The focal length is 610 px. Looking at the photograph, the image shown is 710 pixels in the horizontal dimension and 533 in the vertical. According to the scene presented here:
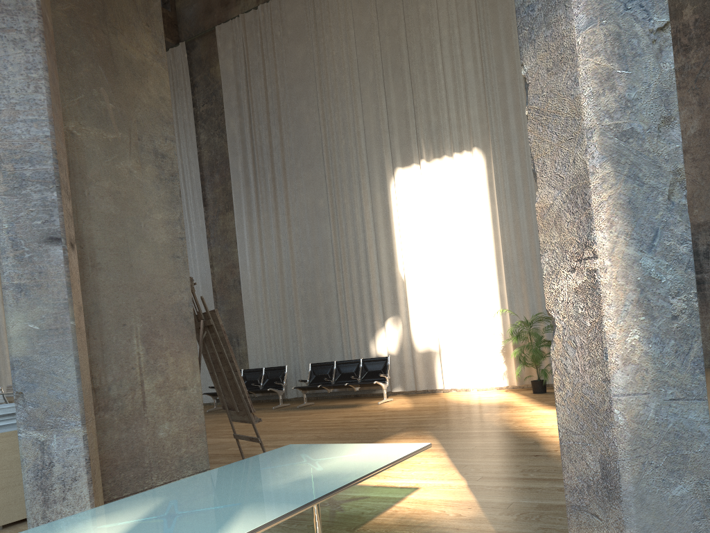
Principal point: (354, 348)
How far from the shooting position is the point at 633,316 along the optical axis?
172 centimetres

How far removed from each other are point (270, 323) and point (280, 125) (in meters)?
4.30

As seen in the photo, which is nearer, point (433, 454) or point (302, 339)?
point (433, 454)

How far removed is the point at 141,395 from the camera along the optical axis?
14.6 feet

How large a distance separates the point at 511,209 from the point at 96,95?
8006 mm

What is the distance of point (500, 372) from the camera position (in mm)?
11049

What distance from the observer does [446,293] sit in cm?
1155

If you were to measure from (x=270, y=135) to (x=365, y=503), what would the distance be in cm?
1097

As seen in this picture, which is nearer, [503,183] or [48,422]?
[48,422]

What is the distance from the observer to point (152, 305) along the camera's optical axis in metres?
4.62

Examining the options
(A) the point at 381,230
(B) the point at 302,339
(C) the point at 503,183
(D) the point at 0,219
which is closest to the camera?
(D) the point at 0,219

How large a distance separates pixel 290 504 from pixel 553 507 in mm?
2080

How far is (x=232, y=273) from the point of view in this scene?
47.1ft

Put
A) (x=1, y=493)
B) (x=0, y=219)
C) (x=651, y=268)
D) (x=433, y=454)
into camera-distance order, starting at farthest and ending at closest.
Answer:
(x=433, y=454), (x=1, y=493), (x=0, y=219), (x=651, y=268)

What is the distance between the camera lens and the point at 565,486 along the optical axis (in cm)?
199

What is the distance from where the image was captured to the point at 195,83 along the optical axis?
47.9 feet

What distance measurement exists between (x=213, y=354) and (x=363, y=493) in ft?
6.49

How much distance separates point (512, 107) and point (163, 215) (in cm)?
797

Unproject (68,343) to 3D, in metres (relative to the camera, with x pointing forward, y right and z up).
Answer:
(3.17, -1.49, 0.03)

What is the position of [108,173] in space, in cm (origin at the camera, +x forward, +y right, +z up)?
(437, -177, 126)

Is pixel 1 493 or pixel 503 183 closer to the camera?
pixel 1 493

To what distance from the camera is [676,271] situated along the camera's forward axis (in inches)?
69.4

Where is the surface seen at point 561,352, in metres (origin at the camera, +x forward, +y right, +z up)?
(1.94, 0.66, -0.01)
